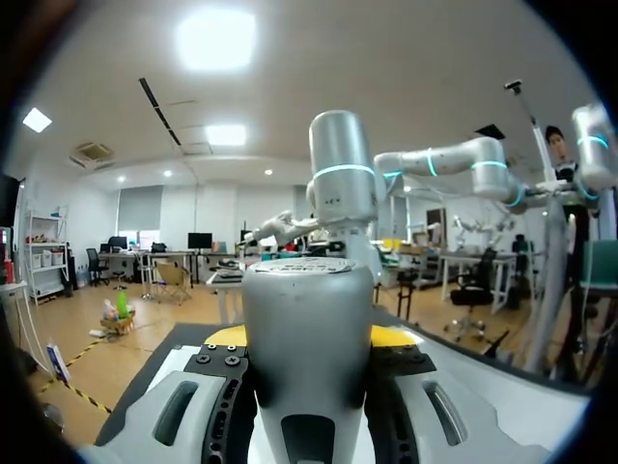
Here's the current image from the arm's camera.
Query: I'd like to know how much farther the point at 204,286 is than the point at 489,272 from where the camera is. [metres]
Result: 2.42 m
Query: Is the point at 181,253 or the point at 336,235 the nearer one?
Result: the point at 336,235
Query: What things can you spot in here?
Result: Robot arms, gripper, desks, office chairs, monitors, shelves, a person
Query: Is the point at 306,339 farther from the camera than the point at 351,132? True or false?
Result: false
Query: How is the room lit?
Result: Brightly, by white ceiling lights
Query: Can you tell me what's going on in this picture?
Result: A wide-angle wrist camera looks out past a gripper into a bright lab or workshop with silver robot arms, desks, chairs and a person standing at the right.
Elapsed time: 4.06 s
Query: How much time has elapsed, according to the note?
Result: 4.06 s
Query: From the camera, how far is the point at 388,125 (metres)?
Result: 2.50 m
